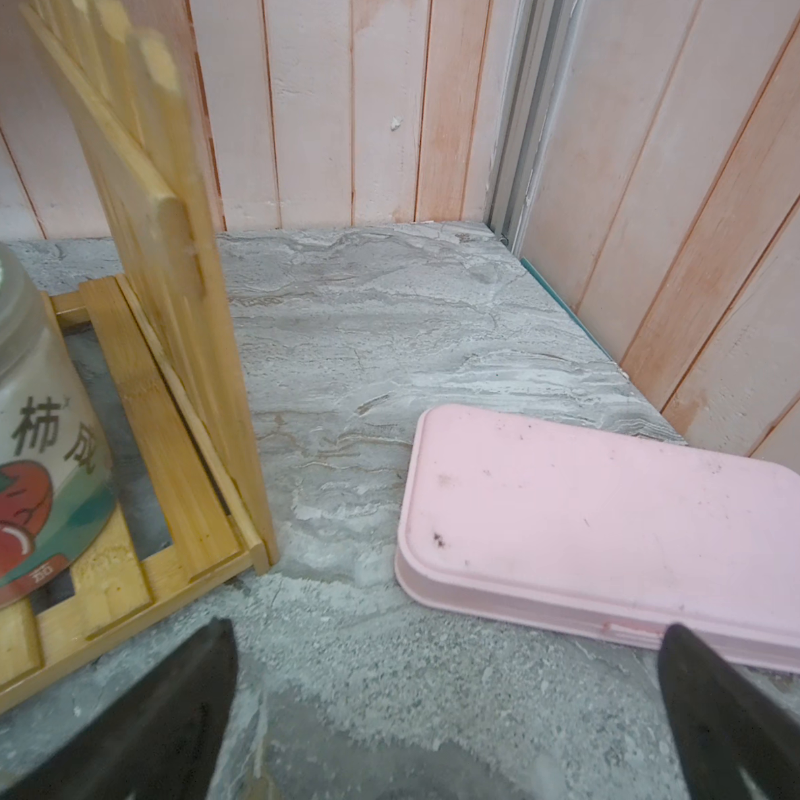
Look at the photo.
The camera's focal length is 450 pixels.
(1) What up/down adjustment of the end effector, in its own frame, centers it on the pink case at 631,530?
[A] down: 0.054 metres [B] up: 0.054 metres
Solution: A
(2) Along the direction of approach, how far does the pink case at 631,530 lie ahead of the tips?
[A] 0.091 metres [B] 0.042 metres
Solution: A
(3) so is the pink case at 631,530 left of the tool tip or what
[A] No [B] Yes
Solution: A
